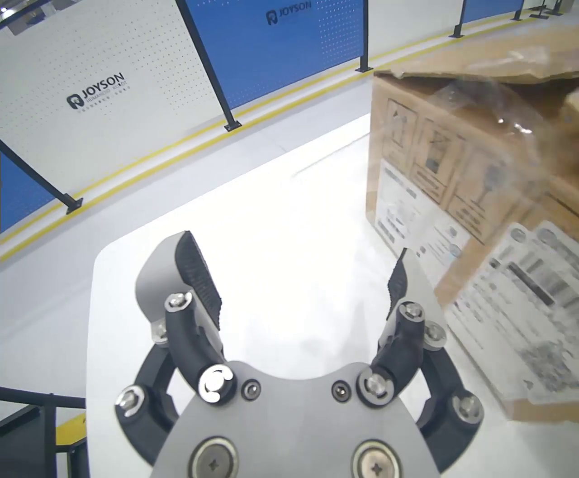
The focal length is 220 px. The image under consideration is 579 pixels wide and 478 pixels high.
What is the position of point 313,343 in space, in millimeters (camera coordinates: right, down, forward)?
(19, 102, 209)

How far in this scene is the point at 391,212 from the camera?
215 millimetres

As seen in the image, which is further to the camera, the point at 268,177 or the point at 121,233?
the point at 121,233

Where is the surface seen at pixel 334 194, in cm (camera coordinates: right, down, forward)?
(5.9, -6.6, 31.9)

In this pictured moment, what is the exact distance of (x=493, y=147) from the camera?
96 millimetres

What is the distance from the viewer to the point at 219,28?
56.69 inches

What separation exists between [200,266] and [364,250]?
0.196 m

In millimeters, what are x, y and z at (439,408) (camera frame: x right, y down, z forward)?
(45, 53, 64)

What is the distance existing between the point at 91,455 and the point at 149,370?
25.3 centimetres

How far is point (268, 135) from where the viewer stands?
1.709 meters

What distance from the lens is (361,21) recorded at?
1789 millimetres

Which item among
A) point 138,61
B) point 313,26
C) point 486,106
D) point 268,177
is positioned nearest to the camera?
point 486,106

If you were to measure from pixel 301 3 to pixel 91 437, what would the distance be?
239.8 centimetres

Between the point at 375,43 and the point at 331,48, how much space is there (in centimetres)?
51.7

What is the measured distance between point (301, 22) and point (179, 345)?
7.650 feet

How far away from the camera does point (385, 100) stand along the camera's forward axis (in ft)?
0.520

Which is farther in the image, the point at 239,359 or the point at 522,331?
the point at 239,359

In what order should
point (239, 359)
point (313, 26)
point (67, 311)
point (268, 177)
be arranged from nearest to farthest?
point (239, 359) < point (268, 177) < point (67, 311) < point (313, 26)

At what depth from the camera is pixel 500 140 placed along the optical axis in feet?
0.304

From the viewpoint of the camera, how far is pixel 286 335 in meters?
0.219

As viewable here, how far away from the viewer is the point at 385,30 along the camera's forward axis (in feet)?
6.362

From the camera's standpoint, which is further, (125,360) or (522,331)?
(125,360)

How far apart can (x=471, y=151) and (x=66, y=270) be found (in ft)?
6.407
